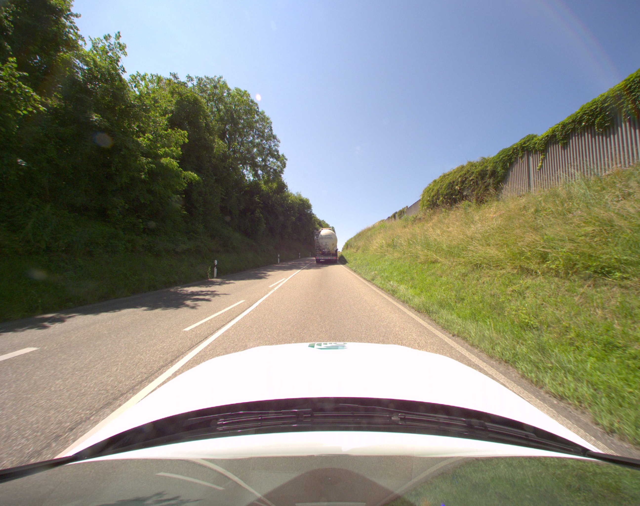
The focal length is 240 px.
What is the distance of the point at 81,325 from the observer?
16.6 feet

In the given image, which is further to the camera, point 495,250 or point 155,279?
point 155,279

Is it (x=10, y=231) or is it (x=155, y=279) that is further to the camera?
(x=155, y=279)

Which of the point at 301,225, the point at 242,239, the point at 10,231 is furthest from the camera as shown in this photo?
the point at 301,225

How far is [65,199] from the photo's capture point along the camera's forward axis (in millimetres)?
9438

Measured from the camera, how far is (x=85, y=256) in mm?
8884

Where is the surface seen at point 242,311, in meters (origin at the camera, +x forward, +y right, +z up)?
(6.26, -2.14, -1.54)

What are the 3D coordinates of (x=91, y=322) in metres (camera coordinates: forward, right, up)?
(5.18, -5.04, -1.52)

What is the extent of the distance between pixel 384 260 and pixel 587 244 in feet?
40.4

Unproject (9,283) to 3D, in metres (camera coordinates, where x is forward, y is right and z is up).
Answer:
(6.30, -8.29, -0.84)

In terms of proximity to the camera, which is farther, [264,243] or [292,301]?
[264,243]

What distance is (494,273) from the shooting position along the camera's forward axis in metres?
6.79

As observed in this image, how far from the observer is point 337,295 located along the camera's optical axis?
8515mm

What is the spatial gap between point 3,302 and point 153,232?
27.1 ft

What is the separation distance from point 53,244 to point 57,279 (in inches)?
61.1

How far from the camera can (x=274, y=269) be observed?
770 inches

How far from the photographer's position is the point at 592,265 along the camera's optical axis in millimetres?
4652

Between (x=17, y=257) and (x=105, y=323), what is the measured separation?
16.1 ft

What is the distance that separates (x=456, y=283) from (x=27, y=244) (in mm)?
13290

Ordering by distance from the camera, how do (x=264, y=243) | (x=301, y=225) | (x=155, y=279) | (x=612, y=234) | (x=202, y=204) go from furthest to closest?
(x=301, y=225) > (x=264, y=243) > (x=202, y=204) > (x=155, y=279) > (x=612, y=234)

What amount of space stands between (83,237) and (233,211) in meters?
18.2

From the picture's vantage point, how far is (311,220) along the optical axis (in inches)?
2156

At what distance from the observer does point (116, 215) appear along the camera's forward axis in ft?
36.7
